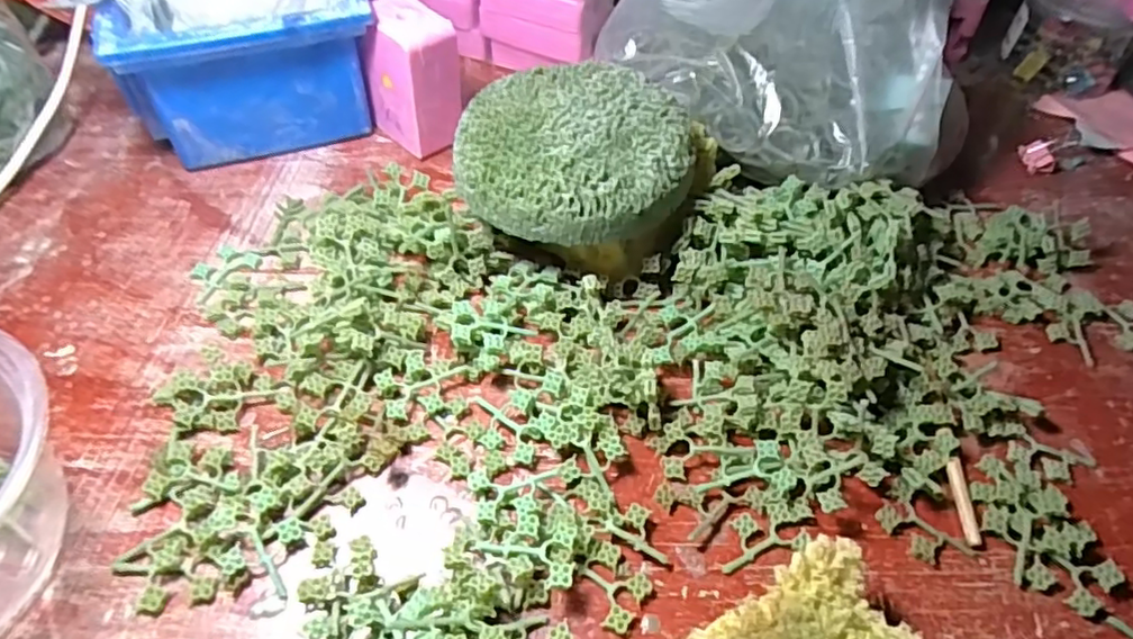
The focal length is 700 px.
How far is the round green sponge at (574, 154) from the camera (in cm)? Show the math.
Edges: (453, 156), (697, 156)
Physical size ≈ 10.9 cm
Size in pixels = 697 − 453 = 244 px
Depth = focal length × physical size ÷ size in pixels = 700 × 10.9 ÷ 244 = 31.3 cm
